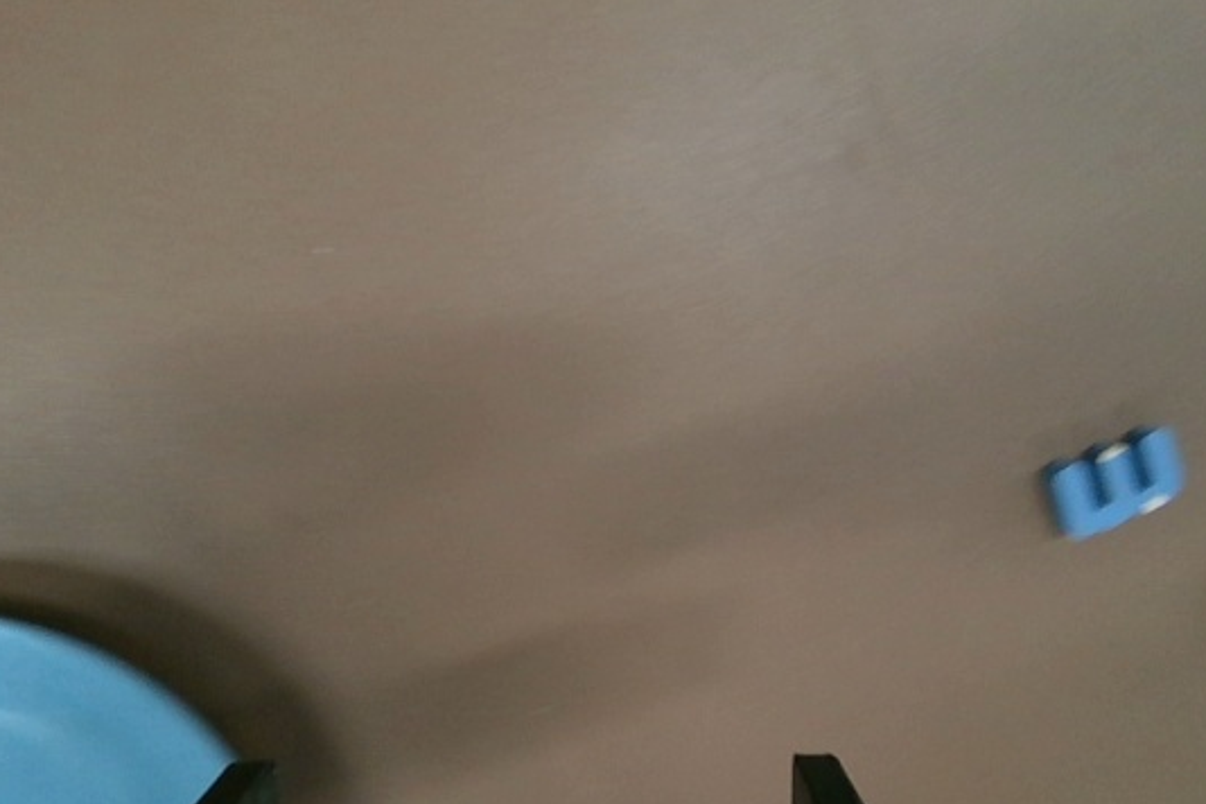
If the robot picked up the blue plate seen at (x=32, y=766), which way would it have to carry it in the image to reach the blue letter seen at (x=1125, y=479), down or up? up
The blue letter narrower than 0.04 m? Yes
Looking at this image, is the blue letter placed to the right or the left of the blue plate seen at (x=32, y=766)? right
